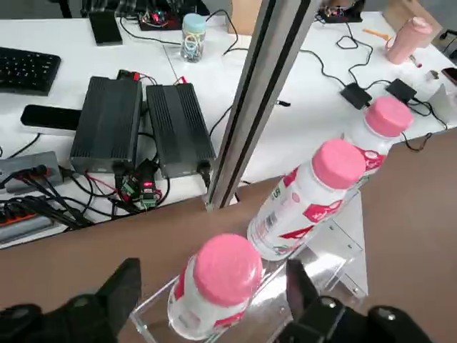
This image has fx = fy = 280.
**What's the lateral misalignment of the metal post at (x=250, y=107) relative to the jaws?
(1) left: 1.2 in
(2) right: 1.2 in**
(2) right: 1.2 in

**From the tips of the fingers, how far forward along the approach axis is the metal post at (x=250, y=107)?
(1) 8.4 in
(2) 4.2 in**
(1) 8.4 in

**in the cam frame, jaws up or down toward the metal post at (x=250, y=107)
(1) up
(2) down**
(1) up

